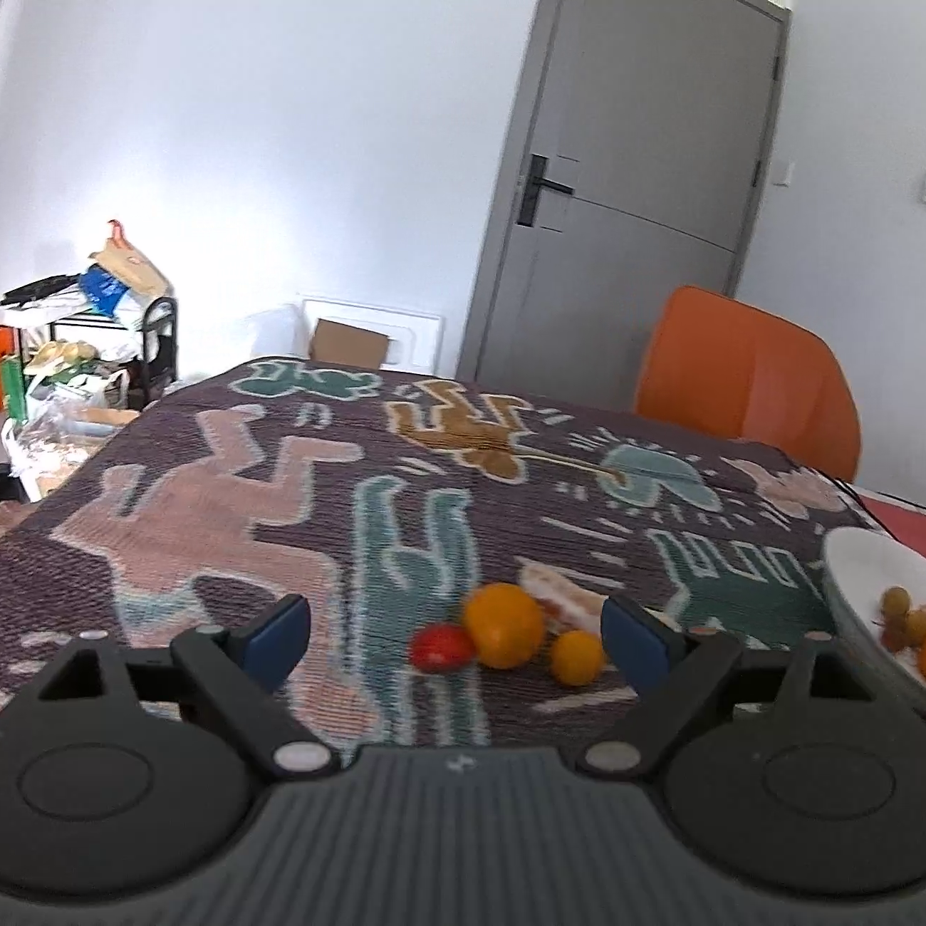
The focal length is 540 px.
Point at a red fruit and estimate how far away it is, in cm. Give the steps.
Location: (439, 647)
Endpoints: (408, 650), (473, 645)
Span in pixels = √((473 − 408)² + (650 − 645)²) = 65 px
Physical span ≈ 2.6 cm
Distance from the camera = focal length × physical span ÷ span in pixels = 540 × 2.6 ÷ 65 = 21.6 cm
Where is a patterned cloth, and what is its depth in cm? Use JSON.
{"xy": [376, 496], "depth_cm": 31.0}
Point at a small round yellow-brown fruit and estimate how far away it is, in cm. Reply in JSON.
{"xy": [894, 602], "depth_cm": 28.0}
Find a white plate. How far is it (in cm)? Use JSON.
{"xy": [862, 560], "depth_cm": 31.9}
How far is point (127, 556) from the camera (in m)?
0.218
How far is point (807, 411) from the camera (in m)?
0.772
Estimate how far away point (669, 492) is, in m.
0.398
